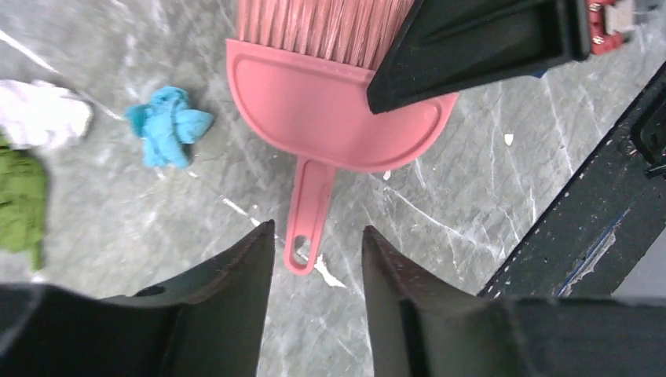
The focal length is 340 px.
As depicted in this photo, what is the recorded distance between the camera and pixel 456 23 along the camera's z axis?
0.136 meters

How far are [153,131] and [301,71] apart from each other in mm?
90

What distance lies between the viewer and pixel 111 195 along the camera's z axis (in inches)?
8.20

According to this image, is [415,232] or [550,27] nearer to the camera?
[550,27]

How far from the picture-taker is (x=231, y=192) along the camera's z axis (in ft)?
0.739

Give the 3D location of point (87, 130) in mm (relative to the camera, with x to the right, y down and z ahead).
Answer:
(-145, -36, 199)

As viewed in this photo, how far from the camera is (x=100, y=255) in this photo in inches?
8.37

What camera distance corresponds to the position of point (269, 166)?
228mm

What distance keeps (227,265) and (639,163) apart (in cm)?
37.4

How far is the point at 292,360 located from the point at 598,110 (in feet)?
1.067

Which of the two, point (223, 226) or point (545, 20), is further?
point (223, 226)

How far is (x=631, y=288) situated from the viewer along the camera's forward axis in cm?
32.4

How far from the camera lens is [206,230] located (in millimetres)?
226

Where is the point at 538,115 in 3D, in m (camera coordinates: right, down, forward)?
(0.167, -0.060, 0.272)

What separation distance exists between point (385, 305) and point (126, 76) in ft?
0.666

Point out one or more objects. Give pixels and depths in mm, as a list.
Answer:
- table (118, 259): 215 mm
- handle (308, 208): 202 mm
- pink brush (330, 118): 177 mm

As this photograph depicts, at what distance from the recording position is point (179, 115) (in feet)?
0.622

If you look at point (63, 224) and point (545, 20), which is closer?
point (545, 20)
